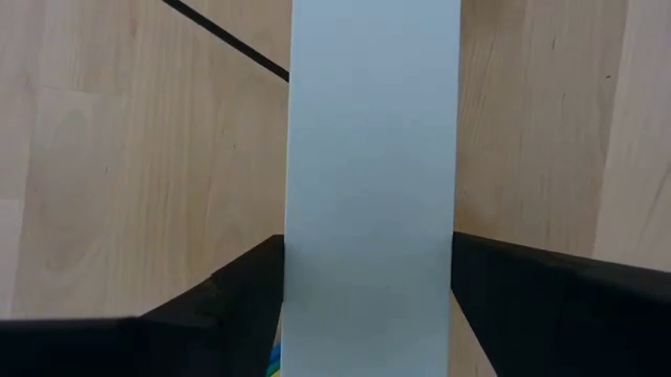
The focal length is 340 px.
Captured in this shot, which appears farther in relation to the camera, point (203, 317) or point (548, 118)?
point (548, 118)

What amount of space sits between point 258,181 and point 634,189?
0.526ft

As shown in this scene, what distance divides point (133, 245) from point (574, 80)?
0.204 m

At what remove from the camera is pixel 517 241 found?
0.474 feet

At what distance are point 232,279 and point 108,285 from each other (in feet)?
0.378

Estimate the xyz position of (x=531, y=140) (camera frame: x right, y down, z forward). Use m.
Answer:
(0.082, -0.022, 0.143)

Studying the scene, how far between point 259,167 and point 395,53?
0.249 feet

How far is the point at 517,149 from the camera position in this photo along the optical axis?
144 mm

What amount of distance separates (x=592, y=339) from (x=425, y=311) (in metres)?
0.050

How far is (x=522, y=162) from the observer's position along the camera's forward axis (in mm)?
144

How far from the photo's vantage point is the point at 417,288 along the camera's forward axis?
101mm

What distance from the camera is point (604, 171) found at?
0.467 feet

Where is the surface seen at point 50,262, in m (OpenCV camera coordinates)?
(-0.131, 0.032, 0.153)

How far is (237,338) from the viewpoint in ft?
0.210

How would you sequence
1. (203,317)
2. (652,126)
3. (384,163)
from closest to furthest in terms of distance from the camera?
1. (203,317)
2. (384,163)
3. (652,126)

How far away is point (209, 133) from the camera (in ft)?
0.488

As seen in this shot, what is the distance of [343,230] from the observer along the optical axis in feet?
0.332

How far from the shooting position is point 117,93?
0.492ft

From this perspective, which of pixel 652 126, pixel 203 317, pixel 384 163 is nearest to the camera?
pixel 203 317

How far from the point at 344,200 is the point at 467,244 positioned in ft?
0.119

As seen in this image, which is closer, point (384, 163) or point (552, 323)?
point (552, 323)

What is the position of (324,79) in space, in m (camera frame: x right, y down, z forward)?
(-0.004, -0.034, 0.102)

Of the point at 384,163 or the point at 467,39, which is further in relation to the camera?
the point at 467,39
